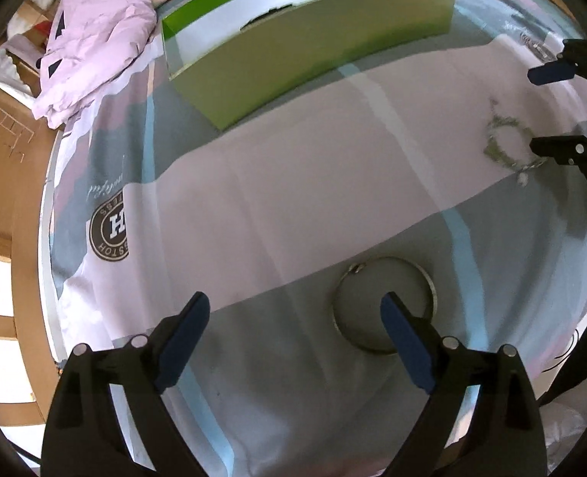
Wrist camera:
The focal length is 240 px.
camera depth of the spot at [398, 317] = 8.7 centimetres
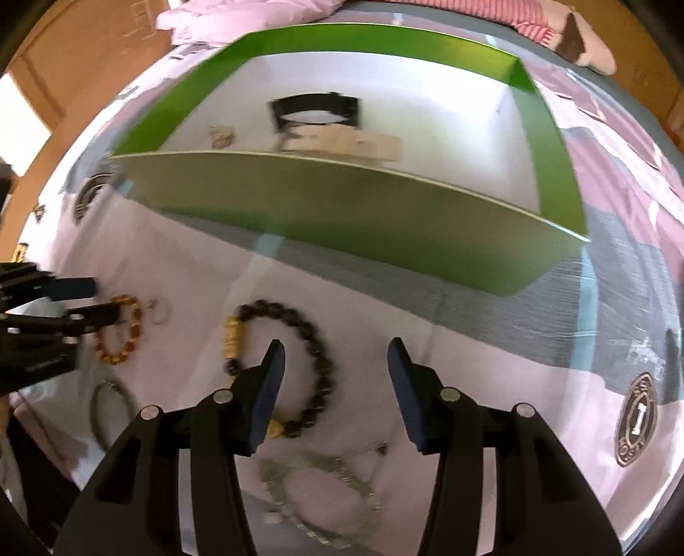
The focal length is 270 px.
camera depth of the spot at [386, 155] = 10.6 centimetres
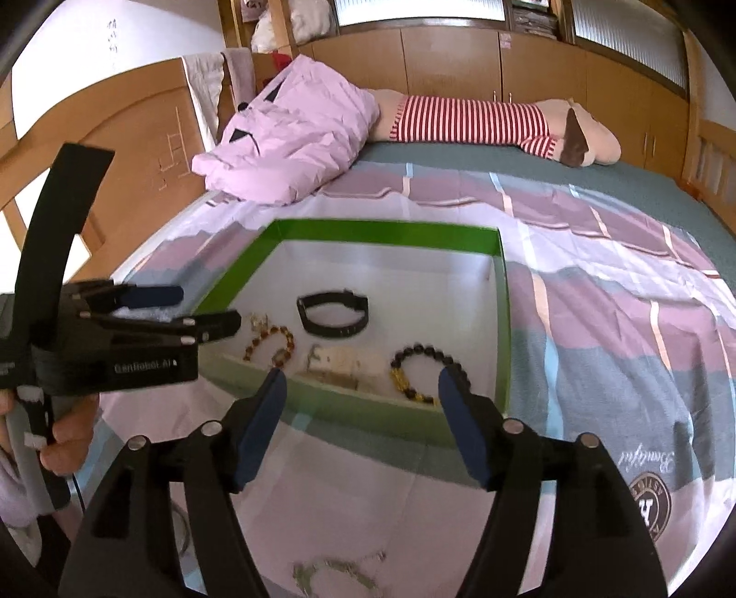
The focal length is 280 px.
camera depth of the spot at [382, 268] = 34.6 centimetres
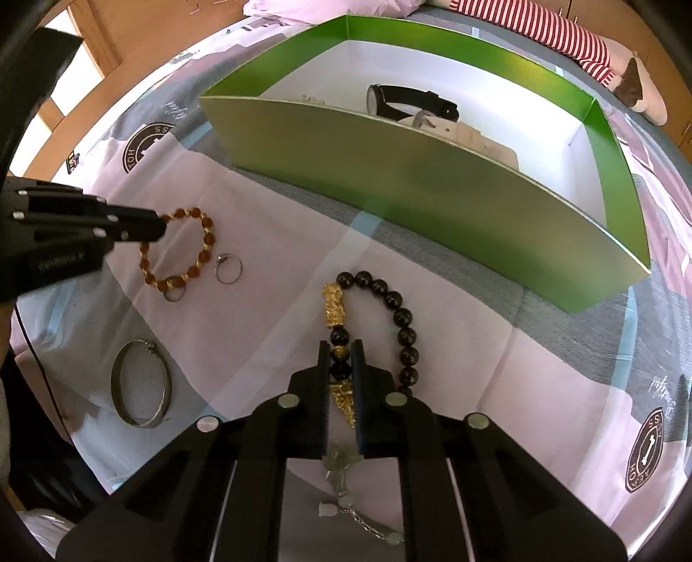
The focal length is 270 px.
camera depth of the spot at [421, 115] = 11.1 centimetres
